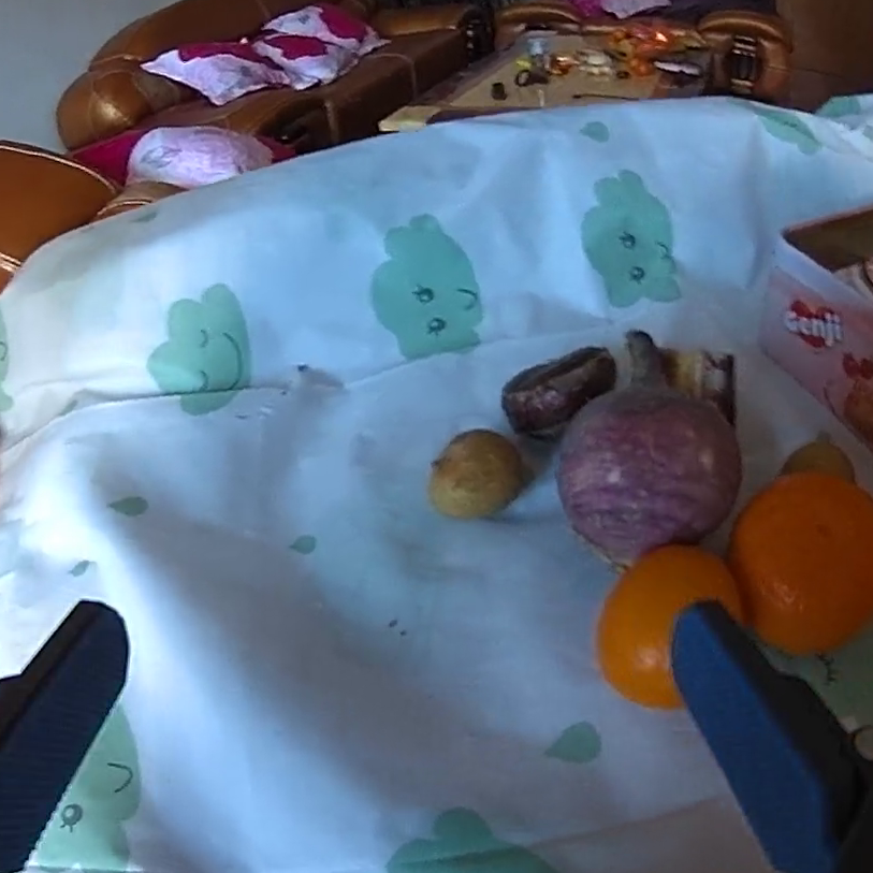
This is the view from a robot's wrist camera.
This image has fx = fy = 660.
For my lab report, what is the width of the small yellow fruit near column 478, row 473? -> about 1.1 inches
